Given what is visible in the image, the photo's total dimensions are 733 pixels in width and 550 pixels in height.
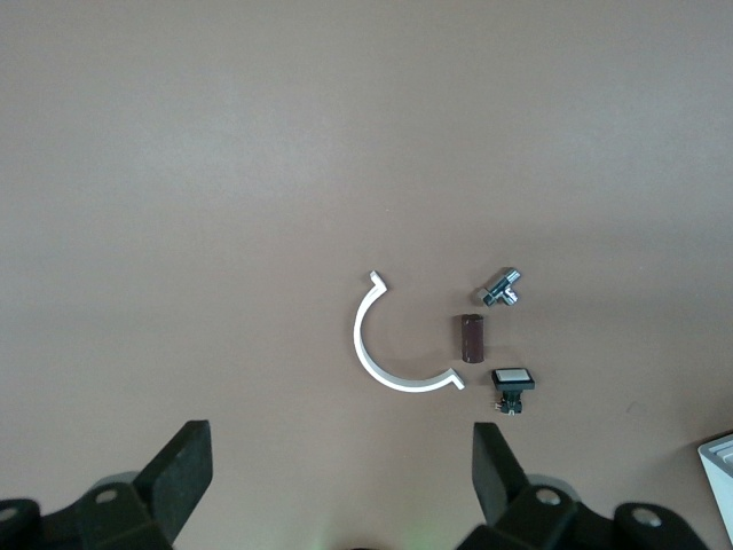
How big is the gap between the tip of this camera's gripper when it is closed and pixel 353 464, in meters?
0.537

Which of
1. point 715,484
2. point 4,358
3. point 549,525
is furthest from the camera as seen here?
point 4,358

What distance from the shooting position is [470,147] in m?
0.560

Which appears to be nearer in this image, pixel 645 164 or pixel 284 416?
pixel 645 164

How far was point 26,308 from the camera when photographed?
24.75 inches

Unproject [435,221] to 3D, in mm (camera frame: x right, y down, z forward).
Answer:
(86, -76, 580)

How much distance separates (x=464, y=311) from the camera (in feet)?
1.977

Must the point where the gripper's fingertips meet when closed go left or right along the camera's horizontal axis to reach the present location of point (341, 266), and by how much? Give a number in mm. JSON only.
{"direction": "left", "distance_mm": 28}

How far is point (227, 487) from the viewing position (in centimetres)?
67.5

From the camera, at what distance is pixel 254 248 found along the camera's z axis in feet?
1.961

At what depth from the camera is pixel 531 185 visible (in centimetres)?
56.6

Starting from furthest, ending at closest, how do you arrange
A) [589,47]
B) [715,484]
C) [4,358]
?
1. [4,358]
2. [715,484]
3. [589,47]

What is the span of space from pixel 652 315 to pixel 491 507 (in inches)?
22.69

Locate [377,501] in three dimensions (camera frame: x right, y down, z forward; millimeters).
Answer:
(11, 335, 669)

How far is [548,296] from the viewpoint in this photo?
1.947 ft

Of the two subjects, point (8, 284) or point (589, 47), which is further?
point (8, 284)

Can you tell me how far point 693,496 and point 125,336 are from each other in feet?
2.812

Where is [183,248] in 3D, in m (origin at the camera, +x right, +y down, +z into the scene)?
(-0.253, -0.043, 0.602)

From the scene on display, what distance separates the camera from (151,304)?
0.620 metres

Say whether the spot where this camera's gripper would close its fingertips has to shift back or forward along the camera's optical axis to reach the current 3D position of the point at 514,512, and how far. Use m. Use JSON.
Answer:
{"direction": "back", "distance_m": 0.060}

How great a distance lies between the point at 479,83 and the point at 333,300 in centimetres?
33.3

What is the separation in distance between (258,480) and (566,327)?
50.3 centimetres

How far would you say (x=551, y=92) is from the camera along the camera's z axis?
0.542 metres

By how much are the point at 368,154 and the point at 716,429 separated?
0.619 meters

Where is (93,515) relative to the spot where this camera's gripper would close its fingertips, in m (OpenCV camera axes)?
(-0.052, -0.009, -0.065)

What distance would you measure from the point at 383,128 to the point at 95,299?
46.3cm

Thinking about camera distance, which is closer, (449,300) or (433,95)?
(433,95)
